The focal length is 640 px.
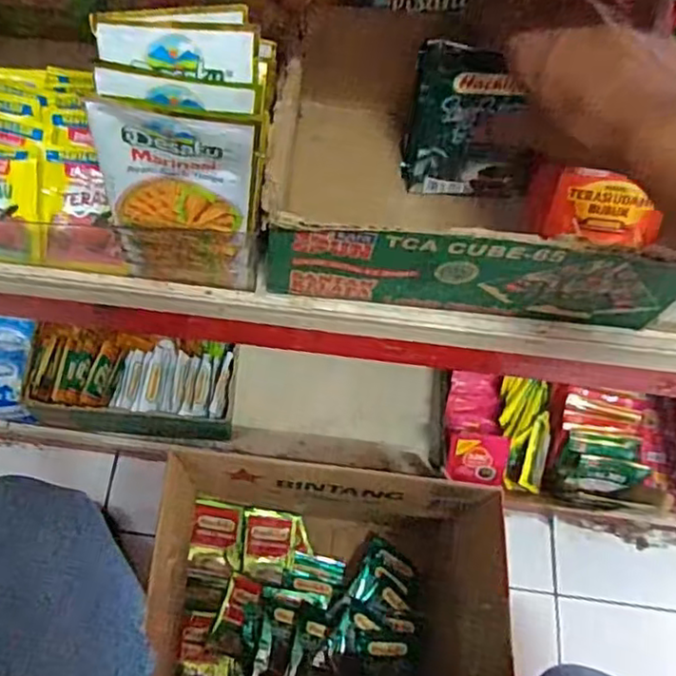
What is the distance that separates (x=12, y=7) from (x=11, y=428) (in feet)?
1.69

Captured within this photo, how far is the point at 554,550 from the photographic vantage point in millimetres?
887

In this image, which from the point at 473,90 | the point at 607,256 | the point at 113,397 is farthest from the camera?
the point at 113,397

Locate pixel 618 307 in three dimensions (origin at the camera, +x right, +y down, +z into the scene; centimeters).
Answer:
(17.0, -1.8, 42.3)

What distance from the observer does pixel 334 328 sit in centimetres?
43.3

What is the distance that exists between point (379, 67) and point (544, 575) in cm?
68.1

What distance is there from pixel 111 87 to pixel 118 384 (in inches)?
19.51

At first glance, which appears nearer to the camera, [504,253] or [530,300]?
[504,253]

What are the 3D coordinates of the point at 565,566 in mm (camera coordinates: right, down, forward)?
(289, 298, 876)

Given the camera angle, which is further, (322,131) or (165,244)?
(322,131)

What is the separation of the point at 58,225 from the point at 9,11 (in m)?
0.20

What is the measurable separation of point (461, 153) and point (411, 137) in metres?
0.04

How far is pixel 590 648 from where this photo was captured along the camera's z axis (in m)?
0.85

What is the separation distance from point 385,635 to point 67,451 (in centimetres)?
48.8

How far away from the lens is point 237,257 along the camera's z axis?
39.7cm

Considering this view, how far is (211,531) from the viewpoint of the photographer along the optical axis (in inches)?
30.81

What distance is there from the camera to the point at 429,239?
1.221 feet

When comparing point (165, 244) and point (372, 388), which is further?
point (372, 388)

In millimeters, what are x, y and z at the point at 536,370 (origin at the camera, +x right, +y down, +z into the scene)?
(147, 25, 509)

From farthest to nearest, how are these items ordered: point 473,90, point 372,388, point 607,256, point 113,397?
1. point 372,388
2. point 113,397
3. point 473,90
4. point 607,256

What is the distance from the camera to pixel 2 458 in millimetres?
836

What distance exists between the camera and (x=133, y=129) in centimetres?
29.7

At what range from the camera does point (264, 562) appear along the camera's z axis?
801mm
